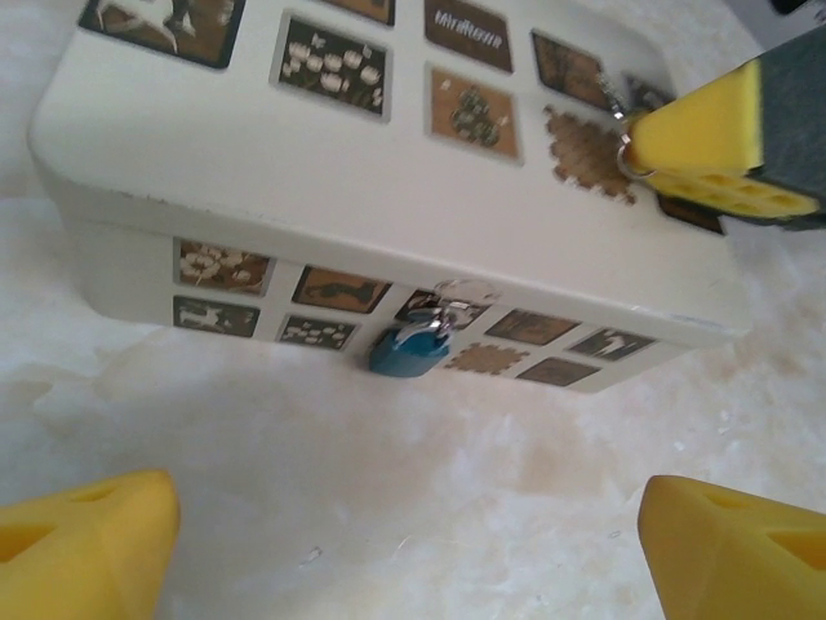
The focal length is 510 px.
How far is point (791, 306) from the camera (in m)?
0.366
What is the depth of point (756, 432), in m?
0.293
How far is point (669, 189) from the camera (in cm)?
19.4
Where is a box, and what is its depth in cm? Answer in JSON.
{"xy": [271, 171], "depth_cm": 13.7}
